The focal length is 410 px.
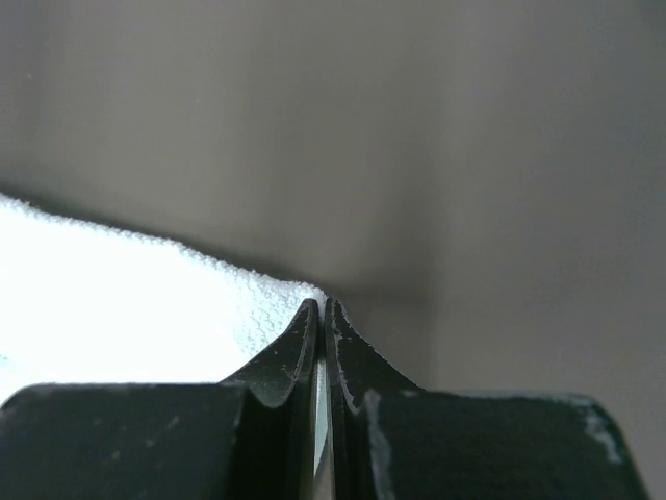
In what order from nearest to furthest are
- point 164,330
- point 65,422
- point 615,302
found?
point 65,422 < point 615,302 < point 164,330

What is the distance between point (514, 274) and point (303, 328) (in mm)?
79

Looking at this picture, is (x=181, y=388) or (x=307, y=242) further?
(x=307, y=242)

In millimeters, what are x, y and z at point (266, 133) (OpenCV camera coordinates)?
(-26, -47, 162)

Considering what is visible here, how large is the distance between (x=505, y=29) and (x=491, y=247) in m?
0.075

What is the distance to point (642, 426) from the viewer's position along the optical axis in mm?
134

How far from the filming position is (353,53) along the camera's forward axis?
0.499 ft

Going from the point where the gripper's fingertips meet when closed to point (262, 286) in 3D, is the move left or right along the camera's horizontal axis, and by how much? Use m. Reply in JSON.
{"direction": "left", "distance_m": 0.024}

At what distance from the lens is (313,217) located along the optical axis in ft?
0.520

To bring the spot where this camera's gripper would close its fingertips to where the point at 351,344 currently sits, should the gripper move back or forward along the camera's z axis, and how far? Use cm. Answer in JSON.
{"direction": "back", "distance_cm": 4.9}

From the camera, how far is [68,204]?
0.612 feet

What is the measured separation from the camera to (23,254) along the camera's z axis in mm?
181

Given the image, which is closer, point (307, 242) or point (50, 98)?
point (307, 242)

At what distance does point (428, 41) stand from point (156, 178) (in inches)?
4.81

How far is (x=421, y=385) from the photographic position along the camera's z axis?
151 millimetres

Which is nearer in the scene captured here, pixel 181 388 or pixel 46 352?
pixel 181 388

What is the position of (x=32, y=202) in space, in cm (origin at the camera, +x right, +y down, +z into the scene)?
(-14.3, -2.4, 19.1)

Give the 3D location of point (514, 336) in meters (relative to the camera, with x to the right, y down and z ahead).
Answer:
(0.064, 0.029, 0.143)

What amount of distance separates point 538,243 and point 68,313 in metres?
0.193

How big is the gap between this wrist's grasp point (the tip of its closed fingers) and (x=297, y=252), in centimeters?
2.6

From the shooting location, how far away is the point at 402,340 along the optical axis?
15.2 cm

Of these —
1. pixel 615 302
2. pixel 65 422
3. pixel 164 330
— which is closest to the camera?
pixel 65 422

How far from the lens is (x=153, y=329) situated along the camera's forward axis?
16.9 centimetres

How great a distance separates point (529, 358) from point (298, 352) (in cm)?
9.1

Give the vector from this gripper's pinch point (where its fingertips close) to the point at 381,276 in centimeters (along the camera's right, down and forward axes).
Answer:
(2.2, -1.2, 0.4)

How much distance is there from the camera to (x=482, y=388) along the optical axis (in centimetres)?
14.6

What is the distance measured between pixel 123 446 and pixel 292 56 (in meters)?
0.157
